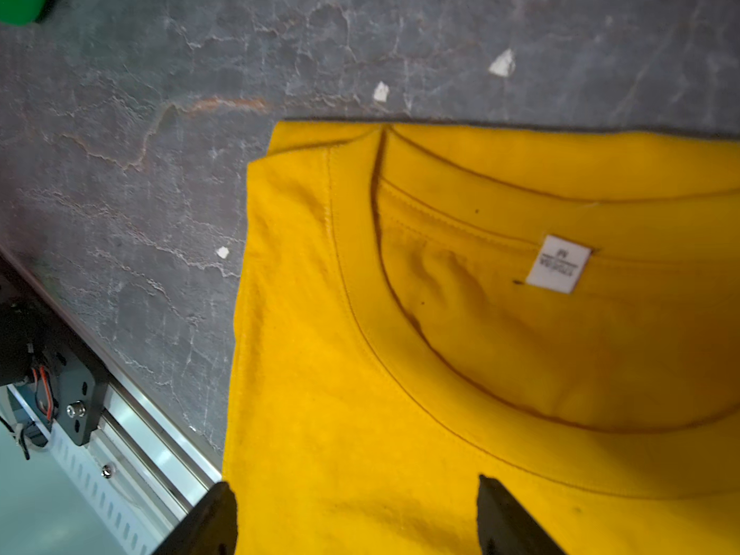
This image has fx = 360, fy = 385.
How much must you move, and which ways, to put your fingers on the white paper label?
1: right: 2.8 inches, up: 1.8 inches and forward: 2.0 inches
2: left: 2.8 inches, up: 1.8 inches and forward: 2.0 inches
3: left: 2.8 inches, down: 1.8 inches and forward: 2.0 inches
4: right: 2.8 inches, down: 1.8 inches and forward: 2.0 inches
1
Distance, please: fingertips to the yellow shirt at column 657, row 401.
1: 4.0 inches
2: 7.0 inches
1
